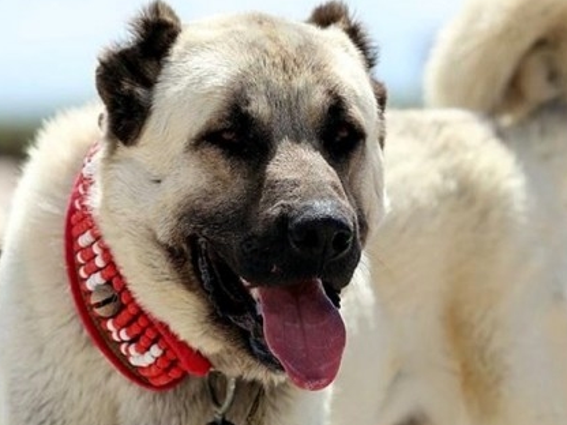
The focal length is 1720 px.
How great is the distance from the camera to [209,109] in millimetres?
3192

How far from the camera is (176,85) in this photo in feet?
10.7

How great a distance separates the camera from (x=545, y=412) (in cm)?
424

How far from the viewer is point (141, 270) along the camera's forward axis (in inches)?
129

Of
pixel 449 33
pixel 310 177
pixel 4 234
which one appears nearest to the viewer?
pixel 310 177

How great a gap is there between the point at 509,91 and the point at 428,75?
25cm

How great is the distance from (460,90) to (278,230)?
5.94ft

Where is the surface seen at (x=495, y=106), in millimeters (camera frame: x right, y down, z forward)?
(583, -291, 4736)

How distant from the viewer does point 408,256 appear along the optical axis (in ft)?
13.6

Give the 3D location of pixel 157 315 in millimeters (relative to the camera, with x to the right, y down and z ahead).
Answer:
(-243, 198, 3303)

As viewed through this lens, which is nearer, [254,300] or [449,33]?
[254,300]

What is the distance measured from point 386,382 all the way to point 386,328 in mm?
170

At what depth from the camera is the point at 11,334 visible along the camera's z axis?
335 centimetres

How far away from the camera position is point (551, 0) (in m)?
4.58

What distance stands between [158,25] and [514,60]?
153 centimetres

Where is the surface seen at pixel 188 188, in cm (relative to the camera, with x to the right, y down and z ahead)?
(-18, -4, 318)

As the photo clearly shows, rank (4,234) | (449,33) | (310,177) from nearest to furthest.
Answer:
1. (310,177)
2. (4,234)
3. (449,33)

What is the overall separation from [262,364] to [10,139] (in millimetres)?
11115

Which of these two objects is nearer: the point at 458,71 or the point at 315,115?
the point at 315,115

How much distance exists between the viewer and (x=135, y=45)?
333 cm

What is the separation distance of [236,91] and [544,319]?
4.56 ft

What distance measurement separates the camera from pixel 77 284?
3.32m
